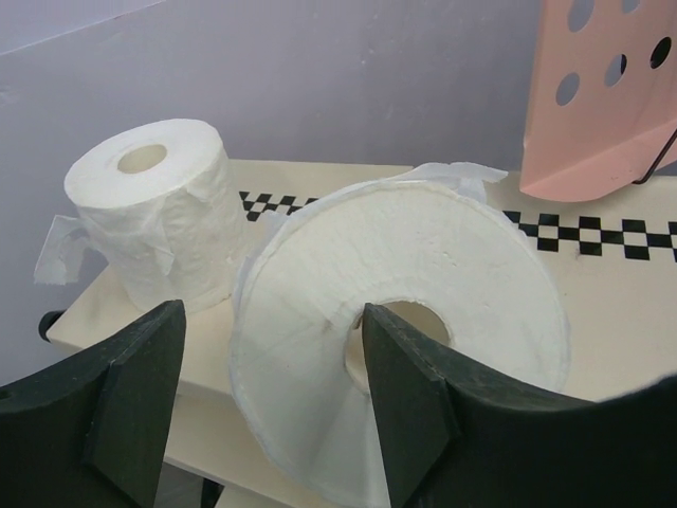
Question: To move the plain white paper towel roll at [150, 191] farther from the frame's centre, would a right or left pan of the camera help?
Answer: right

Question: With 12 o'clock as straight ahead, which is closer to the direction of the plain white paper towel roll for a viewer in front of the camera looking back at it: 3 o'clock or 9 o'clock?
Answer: 3 o'clock

